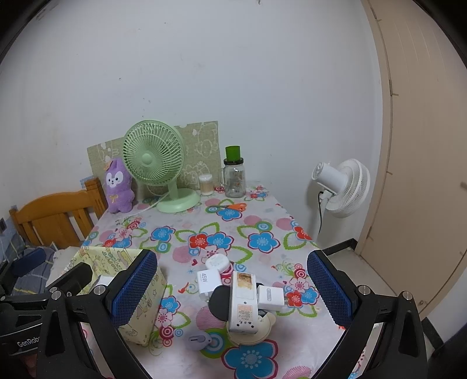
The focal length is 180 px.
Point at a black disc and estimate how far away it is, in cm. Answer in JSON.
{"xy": [220, 300], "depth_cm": 26.9}
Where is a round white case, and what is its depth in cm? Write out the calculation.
Position in the image: (217, 262)
Edges: (206, 259), (229, 266)
Size in the image = sqrt((229 - 206)**2 + (266 - 259)**2) = 24 px
Physical size ~ 5.2 cm
Distance = focal length * physical size / size in the image = 180 * 5.2 / 24 = 39.0 cm
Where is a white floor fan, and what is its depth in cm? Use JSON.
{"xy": [340, 187], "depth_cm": 70.1}
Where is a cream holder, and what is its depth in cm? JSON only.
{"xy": [251, 335], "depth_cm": 22.3}
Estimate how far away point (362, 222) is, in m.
1.14
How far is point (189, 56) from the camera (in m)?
0.53
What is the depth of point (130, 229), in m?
0.53
